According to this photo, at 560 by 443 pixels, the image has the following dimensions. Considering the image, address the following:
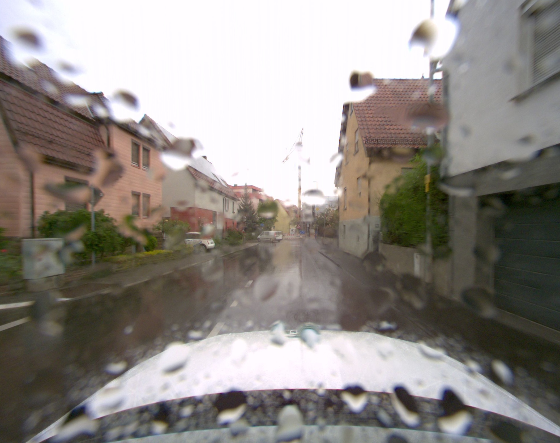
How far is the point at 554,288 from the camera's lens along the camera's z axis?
139 inches

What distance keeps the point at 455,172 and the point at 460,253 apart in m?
1.66

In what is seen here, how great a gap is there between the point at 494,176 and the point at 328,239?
67.6 feet

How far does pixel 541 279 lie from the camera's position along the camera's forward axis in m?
3.70

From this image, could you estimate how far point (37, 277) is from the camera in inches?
264

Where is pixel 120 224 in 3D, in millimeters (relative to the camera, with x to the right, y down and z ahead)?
(-7162, 162, 12055)

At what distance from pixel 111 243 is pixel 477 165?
1083 centimetres

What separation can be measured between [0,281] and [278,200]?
7256cm

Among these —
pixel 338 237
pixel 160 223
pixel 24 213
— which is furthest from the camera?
pixel 338 237

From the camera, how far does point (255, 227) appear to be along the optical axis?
55538mm

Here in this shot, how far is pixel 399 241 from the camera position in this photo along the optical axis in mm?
8392

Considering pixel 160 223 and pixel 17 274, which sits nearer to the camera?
pixel 17 274

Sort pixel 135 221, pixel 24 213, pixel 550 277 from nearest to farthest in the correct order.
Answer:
pixel 550 277 → pixel 24 213 → pixel 135 221

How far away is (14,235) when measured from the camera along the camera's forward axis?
8924 mm

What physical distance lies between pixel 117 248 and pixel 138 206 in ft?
19.8

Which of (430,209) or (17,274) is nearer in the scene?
(430,209)

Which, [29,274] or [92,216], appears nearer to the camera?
[29,274]

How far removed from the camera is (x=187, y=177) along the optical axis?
23.5 metres

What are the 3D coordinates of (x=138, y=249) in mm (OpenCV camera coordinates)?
(-8082, 1604, 15153)

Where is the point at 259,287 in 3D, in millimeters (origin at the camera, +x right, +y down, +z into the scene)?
(-551, 1829, 7181)

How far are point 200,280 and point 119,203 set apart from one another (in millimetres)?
12241

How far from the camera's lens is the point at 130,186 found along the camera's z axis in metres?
14.4

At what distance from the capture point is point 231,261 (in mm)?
32032
